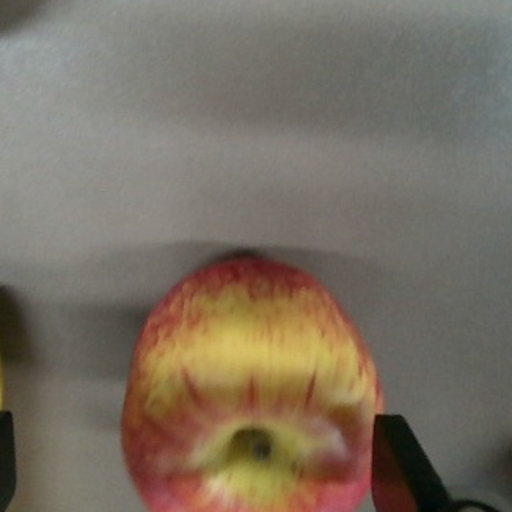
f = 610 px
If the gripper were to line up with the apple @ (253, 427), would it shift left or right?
Right

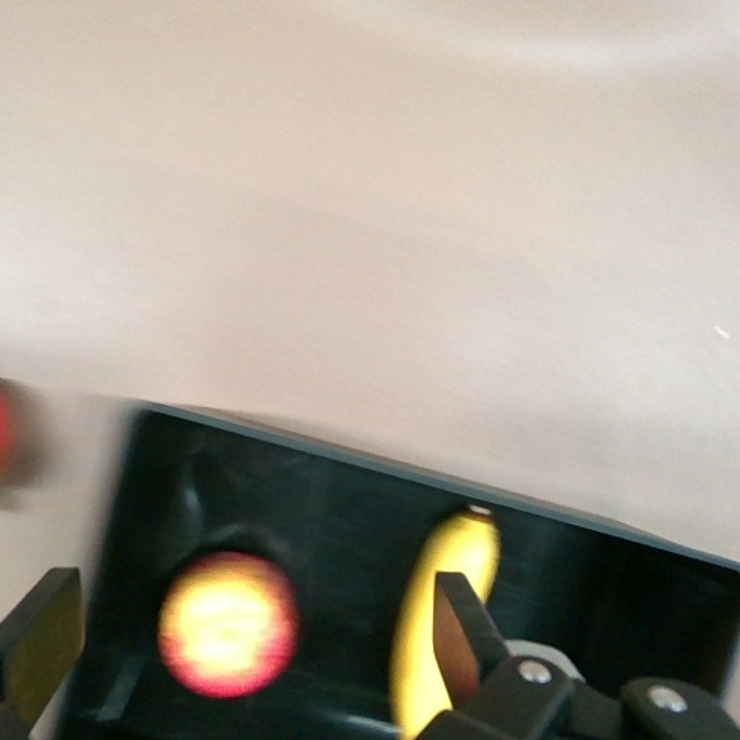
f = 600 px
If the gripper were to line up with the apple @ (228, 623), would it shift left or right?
Left

